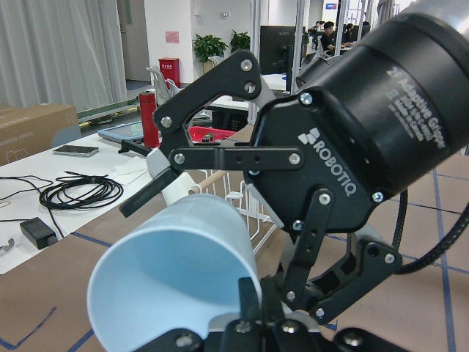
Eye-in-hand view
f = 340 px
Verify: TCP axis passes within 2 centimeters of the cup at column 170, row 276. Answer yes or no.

No

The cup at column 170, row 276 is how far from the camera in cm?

About 21.1 centimeters

